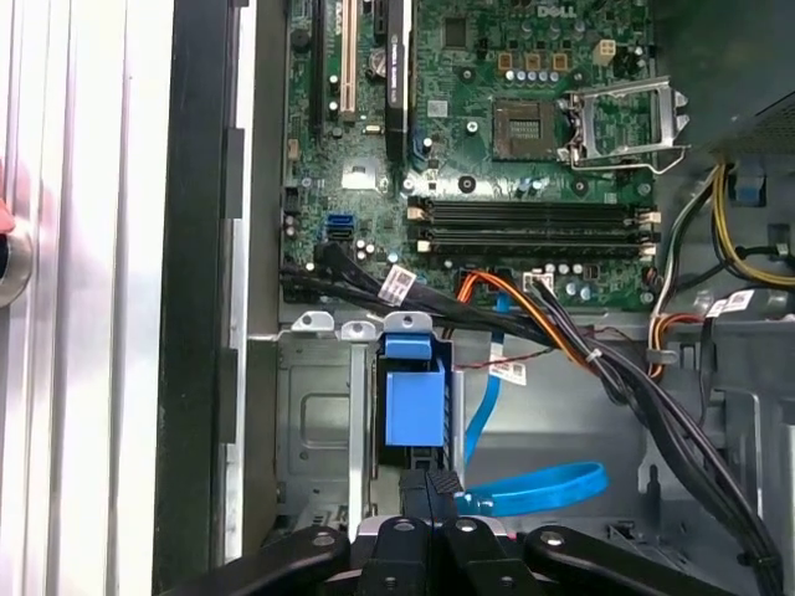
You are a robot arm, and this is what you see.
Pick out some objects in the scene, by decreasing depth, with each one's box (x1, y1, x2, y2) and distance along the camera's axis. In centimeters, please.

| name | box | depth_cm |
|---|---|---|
| green motherboard | [282, 0, 653, 310] | 32.5 |
| round metal object | [458, 175, 477, 194] | 32.4 |
| metal CPU socket bracket | [559, 77, 689, 175] | 32.3 |
| yellow cable | [713, 165, 795, 287] | 30.0 |
| round metal object | [540, 531, 565, 548] | 10.8 |

